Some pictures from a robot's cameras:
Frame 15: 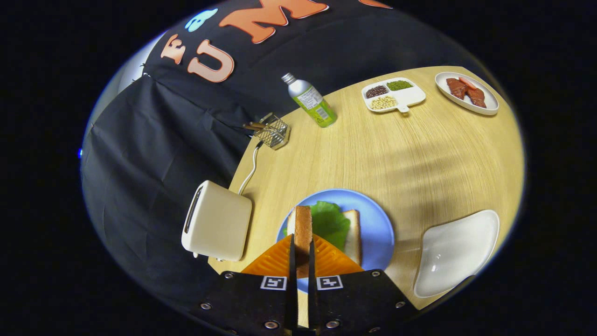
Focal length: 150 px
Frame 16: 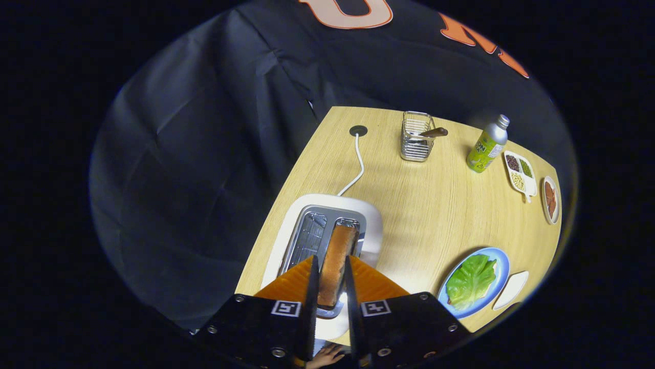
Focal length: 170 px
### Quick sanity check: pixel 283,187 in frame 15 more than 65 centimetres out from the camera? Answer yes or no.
no

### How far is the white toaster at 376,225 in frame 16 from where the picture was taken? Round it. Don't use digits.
eighteen centimetres

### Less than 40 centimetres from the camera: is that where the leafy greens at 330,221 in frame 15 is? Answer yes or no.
yes

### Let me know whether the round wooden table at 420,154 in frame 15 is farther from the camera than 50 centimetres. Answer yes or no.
no

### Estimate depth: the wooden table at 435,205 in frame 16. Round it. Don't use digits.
thirty-three centimetres

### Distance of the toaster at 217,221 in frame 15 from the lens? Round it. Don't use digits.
thirty-one centimetres

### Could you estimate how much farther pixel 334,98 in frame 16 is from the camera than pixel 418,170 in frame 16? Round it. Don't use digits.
thirty-nine centimetres

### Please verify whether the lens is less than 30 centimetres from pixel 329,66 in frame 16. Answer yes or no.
no

